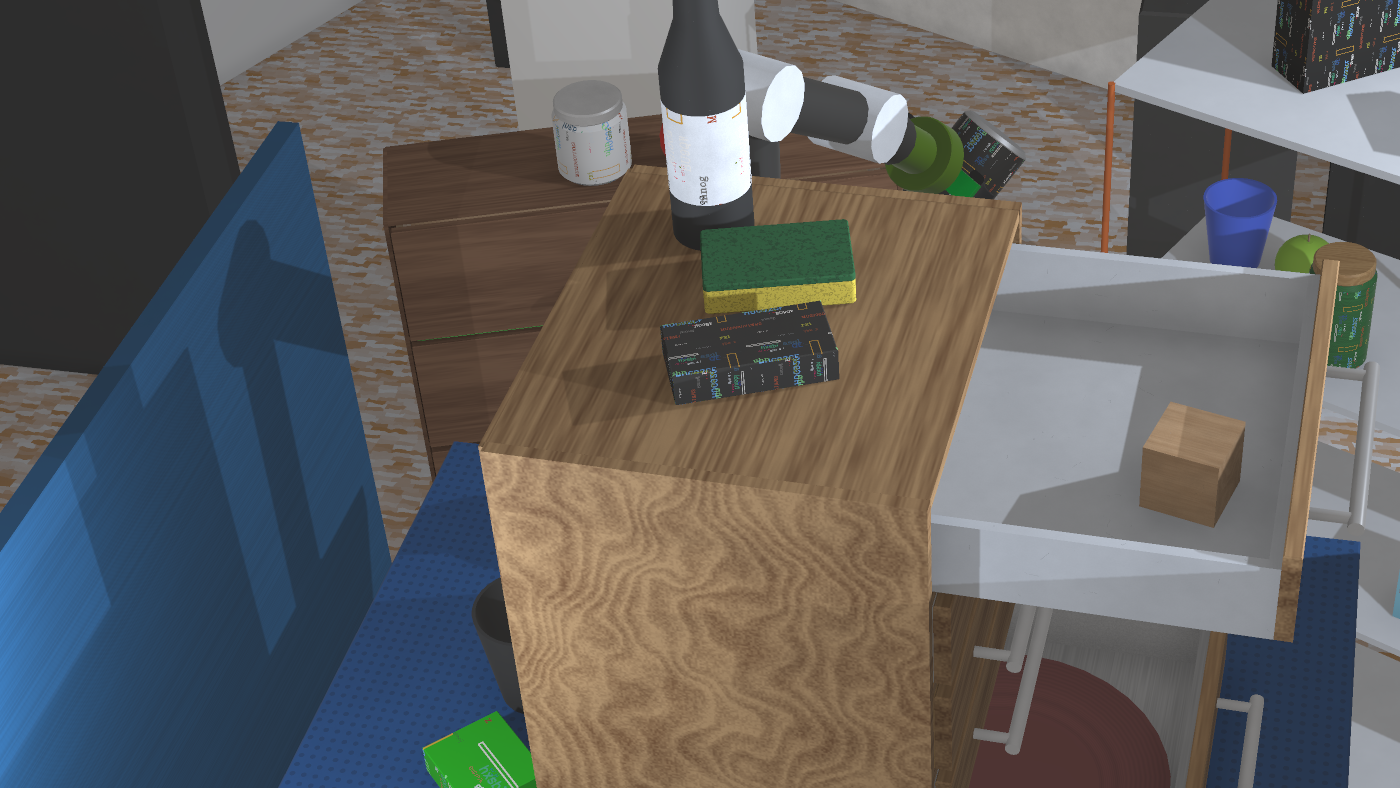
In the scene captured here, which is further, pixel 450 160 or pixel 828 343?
pixel 450 160

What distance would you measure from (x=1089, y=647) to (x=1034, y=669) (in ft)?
0.649

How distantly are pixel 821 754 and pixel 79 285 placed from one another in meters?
2.410

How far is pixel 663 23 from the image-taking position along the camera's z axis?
3.047 metres

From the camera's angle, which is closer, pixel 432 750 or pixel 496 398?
pixel 432 750

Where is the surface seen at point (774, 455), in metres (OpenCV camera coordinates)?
(0.048, 0.040, 1.510)

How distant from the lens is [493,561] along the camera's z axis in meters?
2.097

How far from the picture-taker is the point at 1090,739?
1.855 meters

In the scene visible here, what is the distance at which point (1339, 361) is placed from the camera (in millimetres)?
2612

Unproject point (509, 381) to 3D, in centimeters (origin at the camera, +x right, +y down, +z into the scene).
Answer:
(-23.0, -1.5, 281.7)

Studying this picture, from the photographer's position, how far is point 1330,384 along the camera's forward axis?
2.615m

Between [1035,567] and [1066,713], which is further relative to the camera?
[1066,713]

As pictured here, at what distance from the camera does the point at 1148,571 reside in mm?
1461

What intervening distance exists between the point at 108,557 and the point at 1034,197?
2550mm

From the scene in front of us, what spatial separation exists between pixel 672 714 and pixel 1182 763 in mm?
404

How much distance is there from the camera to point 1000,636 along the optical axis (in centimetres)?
180.1

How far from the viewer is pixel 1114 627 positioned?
191.9cm
